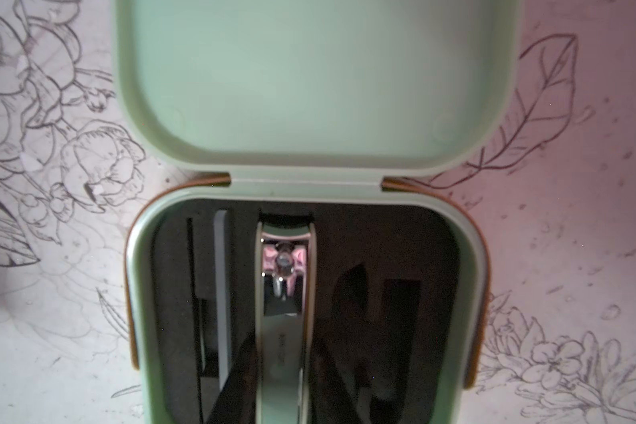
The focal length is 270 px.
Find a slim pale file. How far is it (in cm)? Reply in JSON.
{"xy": [221, 291], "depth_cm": 8.7}
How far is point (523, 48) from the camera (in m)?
0.083
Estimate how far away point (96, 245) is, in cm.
10.3
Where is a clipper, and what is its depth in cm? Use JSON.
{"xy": [281, 399], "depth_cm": 9.5}
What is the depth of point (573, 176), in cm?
9.0
